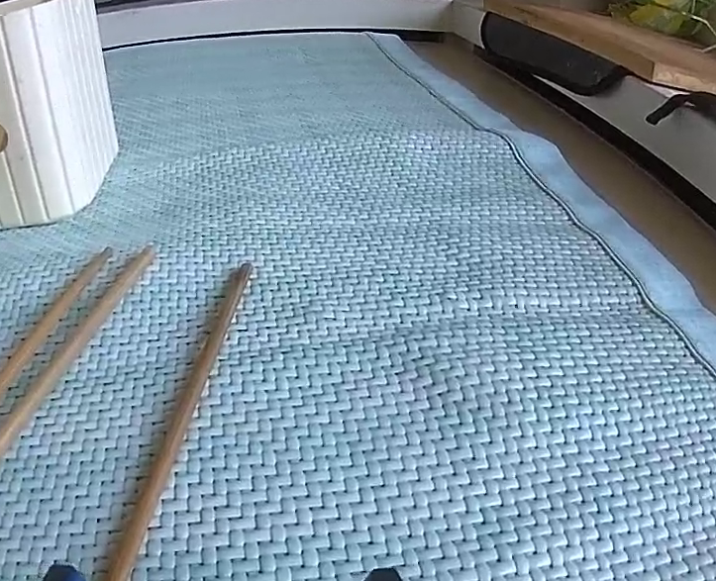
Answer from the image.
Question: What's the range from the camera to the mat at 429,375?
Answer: About 21.5 cm from the camera.

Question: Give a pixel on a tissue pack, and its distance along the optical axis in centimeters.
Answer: No tissue pack in view, so I can't say.

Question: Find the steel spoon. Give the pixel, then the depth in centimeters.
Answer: I can't answer that: there isn't a steel spoon in the photo.

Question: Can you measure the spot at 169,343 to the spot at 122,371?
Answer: Roughly 2.3 cm.

